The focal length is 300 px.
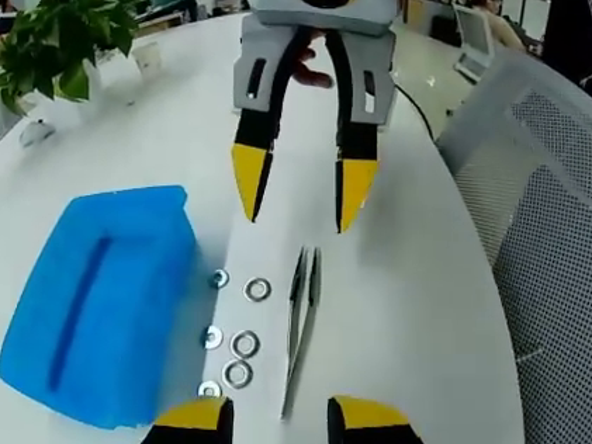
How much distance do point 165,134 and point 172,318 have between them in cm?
28.2

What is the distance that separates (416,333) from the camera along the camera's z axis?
17.6 centimetres

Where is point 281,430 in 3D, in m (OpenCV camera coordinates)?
(-0.007, 0.118, 0.139)

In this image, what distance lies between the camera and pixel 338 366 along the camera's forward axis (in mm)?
165

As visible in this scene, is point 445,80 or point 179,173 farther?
point 445,80

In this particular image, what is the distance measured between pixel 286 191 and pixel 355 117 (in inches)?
4.84

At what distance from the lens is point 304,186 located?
0.907 ft

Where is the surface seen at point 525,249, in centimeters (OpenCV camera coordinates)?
(24.2, 1.8, 24.4)

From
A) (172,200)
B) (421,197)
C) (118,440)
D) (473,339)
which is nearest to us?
(118,440)

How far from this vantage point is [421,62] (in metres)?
2.713

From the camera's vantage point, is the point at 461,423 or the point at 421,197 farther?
the point at 421,197

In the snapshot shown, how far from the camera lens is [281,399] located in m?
0.152

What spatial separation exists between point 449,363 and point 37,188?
1.819 ft

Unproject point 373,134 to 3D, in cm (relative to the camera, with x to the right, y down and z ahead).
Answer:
(4.5, -5.2, 16.4)

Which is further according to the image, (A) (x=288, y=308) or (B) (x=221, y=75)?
(B) (x=221, y=75)

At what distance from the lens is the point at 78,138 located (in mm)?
424

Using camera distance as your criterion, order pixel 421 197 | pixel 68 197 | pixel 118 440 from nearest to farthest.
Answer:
pixel 118 440, pixel 421 197, pixel 68 197

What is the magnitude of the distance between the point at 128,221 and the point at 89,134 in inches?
13.48

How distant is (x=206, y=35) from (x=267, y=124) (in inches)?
39.15

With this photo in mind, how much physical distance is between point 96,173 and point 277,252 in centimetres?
28.6

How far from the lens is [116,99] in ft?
1.733

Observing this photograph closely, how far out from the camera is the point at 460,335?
0.172 m

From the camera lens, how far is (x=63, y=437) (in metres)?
0.120
